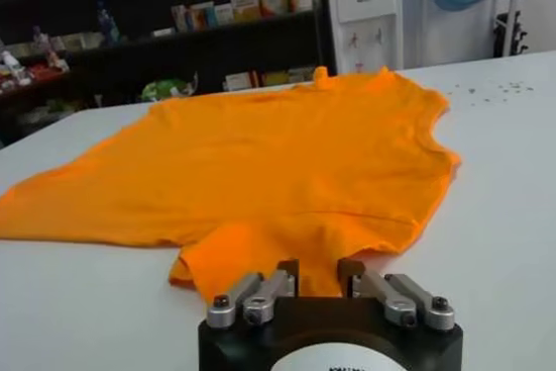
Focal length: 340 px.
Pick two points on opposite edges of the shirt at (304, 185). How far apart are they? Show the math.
Real size ≈ 42.8 cm
Endpoints: (49, 240), (456, 154)
Apparent size = √((456 − 49)² + (240 − 154)²) = 416 px
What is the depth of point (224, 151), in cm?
45.5
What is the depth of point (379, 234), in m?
0.262
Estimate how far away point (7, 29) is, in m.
2.133
